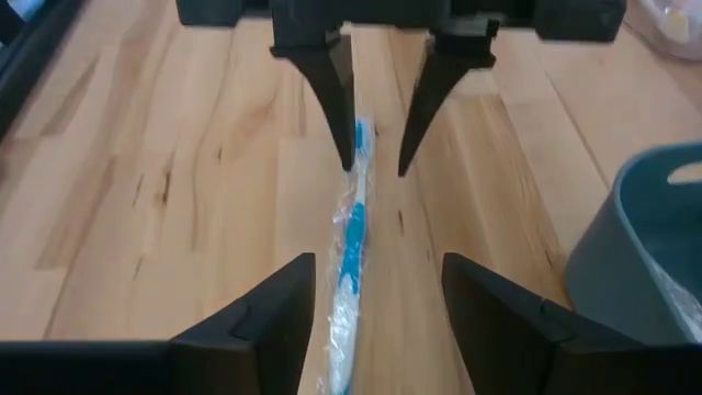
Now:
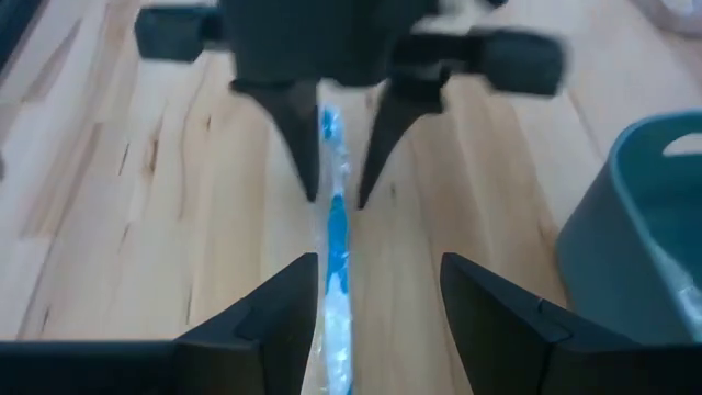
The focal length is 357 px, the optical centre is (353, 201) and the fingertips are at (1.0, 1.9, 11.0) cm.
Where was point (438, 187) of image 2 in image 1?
[444, 210]
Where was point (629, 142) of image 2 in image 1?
[633, 169]
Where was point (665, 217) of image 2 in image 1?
[668, 244]
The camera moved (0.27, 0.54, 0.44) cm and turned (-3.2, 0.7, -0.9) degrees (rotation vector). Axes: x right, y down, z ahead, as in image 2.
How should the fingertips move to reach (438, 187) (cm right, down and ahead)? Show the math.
Match in image 1: (444, 210)
Lens distortion: small
Corrected for the turn = (444, 210) rotated by (3.2, -0.7, 0.9) degrees = (439, 191)
Shift in y = 191 - 187 = 4 px, too small to triangulate
Estimated depth ≈ 22.7 cm
Right of the camera = (x - centre x) * depth / focal length = (438 - 353) * 22.7 / 357 = 5.4 cm
Down from the camera = (y - centre y) * depth / focal length = (187 - 201) * 22.7 / 357 = -0.9 cm
Offset = (right, down, depth) - fingertips = (5.4, -0.9, 22.7) - (1.0, 1.9, 11.0) = (4.4, -2.8, 11.7) cm
If I closed now, would that point be between the fingertips? no
